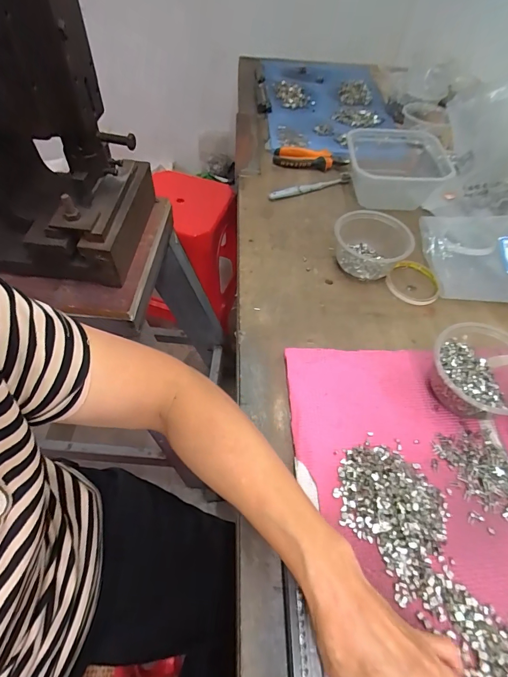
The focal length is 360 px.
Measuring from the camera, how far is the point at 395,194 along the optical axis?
63.9 centimetres

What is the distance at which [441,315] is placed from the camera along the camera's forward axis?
0.527m

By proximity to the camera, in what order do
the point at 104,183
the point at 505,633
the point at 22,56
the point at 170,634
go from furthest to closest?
the point at 104,183
the point at 170,634
the point at 22,56
the point at 505,633

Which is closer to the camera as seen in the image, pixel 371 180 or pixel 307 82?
pixel 371 180

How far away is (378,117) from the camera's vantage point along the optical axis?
823mm

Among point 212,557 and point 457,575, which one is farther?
point 212,557

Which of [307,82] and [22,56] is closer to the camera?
[22,56]

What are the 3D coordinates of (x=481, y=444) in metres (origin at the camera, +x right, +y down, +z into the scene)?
(0.253, 0.118, 0.403)

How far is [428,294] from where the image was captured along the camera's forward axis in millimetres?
545

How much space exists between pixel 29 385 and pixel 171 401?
11.5 cm

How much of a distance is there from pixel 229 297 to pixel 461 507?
97.2 centimetres

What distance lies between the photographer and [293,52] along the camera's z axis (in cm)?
101.7

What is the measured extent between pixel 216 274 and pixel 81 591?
91.0 centimetres

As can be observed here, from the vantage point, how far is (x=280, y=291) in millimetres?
536

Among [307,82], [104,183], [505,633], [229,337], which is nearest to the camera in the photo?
[505,633]

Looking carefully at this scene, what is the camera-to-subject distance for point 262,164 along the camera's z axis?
0.731m

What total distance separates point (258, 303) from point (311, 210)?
0.240 metres

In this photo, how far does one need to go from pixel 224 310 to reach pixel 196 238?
12.06 inches

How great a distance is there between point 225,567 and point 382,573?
269 millimetres

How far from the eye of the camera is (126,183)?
0.598 meters

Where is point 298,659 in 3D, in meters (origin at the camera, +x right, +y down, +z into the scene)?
(0.034, 0.245, 0.278)

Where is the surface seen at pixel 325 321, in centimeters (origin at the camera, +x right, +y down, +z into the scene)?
(9.9, -2.4, 50.8)

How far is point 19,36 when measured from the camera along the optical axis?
0.356 metres
